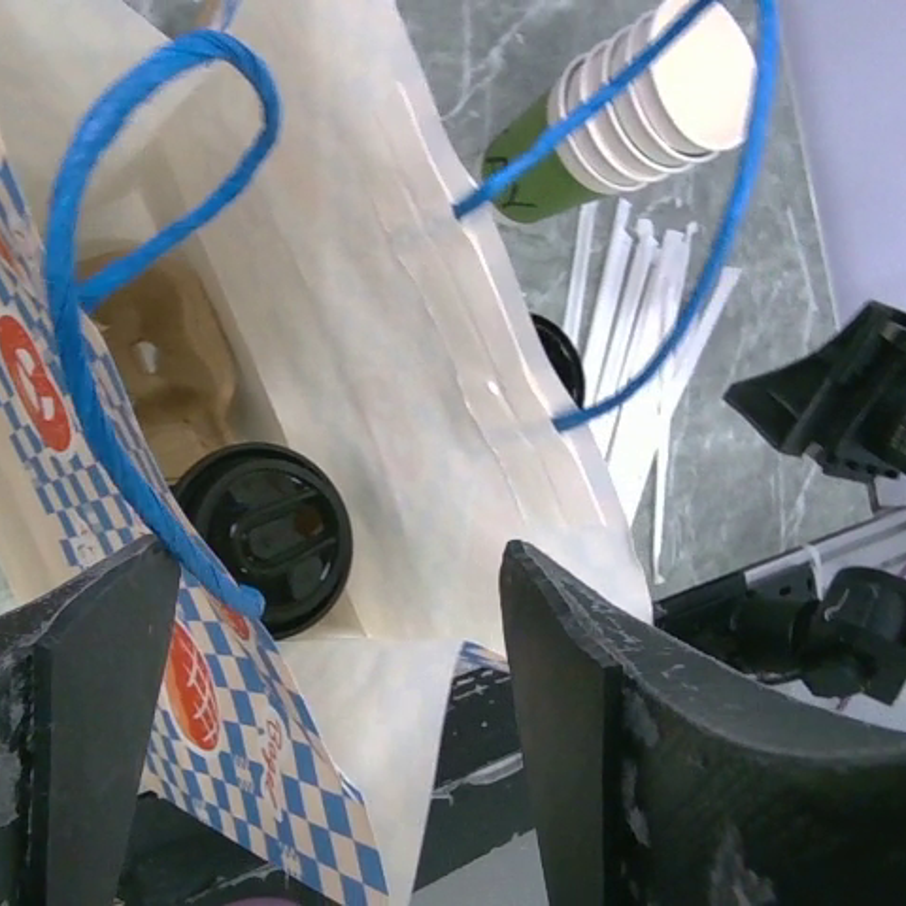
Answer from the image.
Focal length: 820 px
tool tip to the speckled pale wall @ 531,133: Not in this picture
